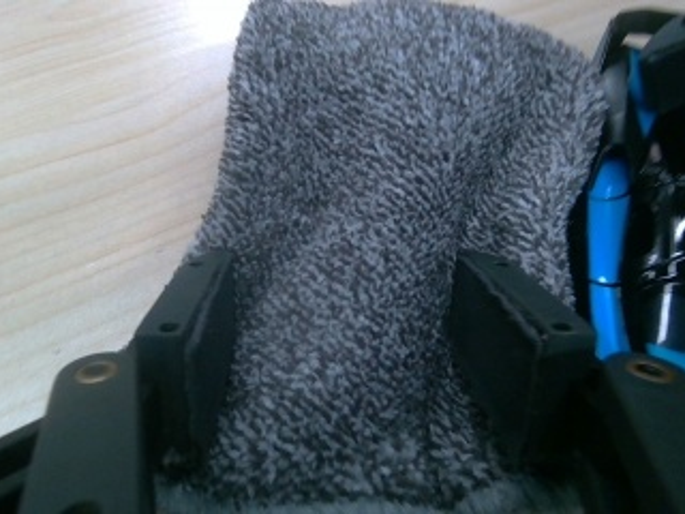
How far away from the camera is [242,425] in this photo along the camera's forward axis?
0.247ft

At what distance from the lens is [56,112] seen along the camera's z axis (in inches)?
5.43

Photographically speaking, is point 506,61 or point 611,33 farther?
point 611,33

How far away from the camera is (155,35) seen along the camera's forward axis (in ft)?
0.514

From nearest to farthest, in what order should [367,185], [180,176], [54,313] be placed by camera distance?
[367,185], [54,313], [180,176]

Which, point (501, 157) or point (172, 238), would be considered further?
point (172, 238)

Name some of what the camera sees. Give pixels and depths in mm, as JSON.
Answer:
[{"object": "grey towel", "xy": [392, 215], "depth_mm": 90}]

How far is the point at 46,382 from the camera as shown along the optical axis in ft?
0.345

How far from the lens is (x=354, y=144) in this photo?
95mm

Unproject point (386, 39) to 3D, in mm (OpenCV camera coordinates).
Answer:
(9, -46, 100)

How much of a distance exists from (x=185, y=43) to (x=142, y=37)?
0.015 meters

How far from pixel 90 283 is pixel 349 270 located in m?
0.074

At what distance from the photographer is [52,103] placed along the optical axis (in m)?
0.139

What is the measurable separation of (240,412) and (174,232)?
0.220 ft

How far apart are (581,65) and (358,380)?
0.089m

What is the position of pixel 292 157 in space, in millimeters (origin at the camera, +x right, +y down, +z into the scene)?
(-10, -20, 95)

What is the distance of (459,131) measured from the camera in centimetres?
9.7

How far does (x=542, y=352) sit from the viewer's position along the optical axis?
68 mm
